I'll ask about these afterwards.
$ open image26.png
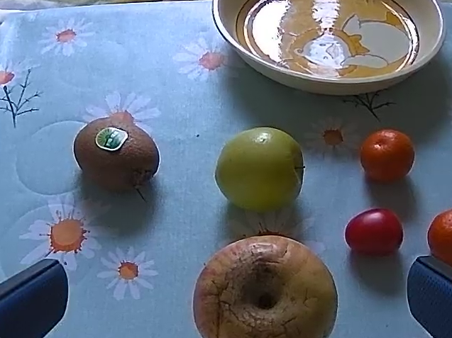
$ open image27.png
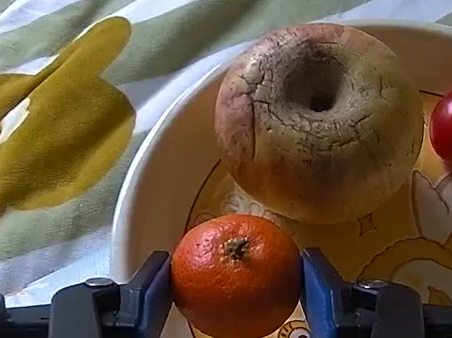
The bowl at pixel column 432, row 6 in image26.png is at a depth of 43 cm.
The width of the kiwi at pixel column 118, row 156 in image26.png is 5 cm.
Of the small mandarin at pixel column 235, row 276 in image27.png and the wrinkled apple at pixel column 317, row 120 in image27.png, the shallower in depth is the small mandarin.
